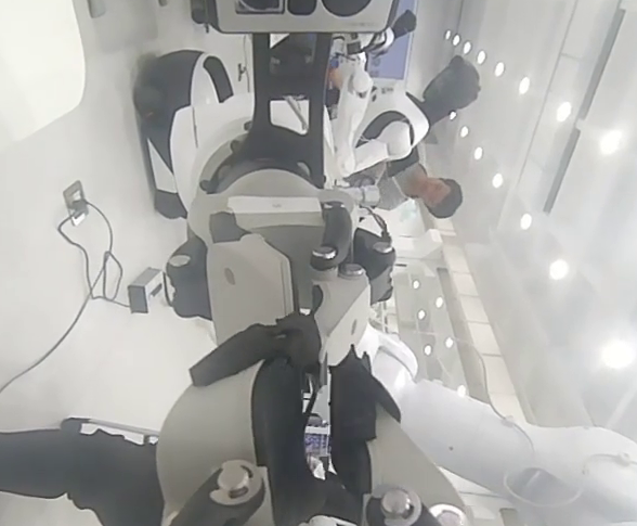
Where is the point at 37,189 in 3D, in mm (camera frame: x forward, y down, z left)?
(1587, -186, 849)

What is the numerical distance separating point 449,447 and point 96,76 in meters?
1.90

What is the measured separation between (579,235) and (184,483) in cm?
591.4

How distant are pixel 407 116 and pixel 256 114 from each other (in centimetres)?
189.9

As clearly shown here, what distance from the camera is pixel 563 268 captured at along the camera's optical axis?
5.40 meters

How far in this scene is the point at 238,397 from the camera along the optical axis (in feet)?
0.38

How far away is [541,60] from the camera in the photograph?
6.34m

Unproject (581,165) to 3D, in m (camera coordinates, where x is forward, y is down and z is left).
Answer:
(5.470, -0.918, -2.801)

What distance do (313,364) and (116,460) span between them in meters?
1.05

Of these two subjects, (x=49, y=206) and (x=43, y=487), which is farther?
(x=49, y=206)

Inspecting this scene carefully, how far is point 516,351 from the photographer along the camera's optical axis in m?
5.48

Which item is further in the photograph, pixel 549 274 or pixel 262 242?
pixel 549 274

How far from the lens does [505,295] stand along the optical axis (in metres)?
5.97

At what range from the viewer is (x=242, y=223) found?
0.19 metres

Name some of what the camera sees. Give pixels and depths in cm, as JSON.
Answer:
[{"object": "small box", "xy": [142, 285], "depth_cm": 218.1}]

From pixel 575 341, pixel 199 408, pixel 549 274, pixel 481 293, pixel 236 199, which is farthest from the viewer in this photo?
pixel 481 293

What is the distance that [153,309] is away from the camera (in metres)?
2.43

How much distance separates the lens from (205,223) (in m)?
0.21
